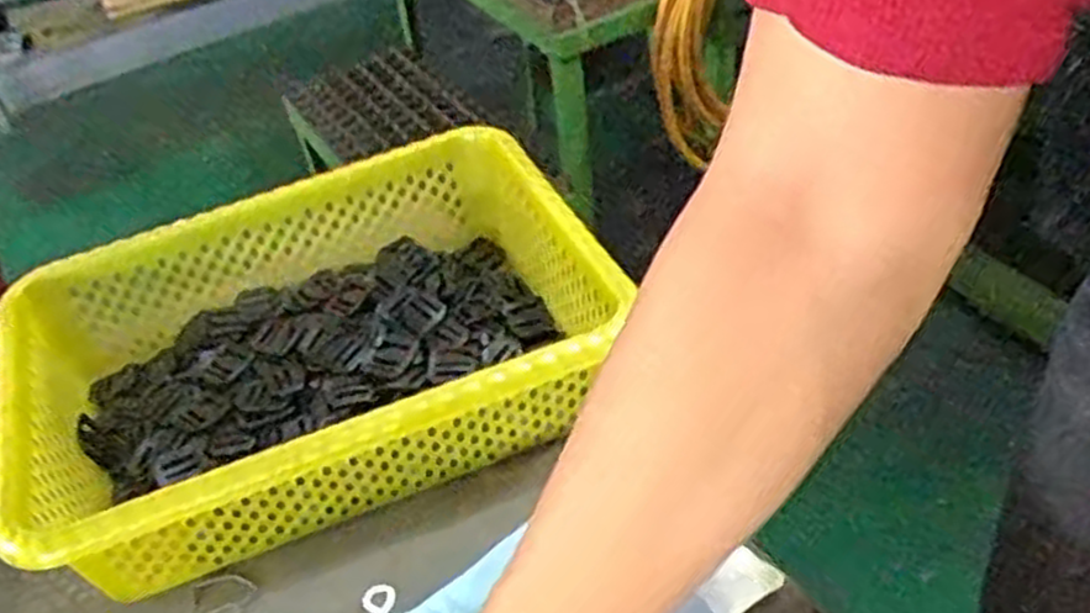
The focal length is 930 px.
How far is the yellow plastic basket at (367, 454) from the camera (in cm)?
56.9
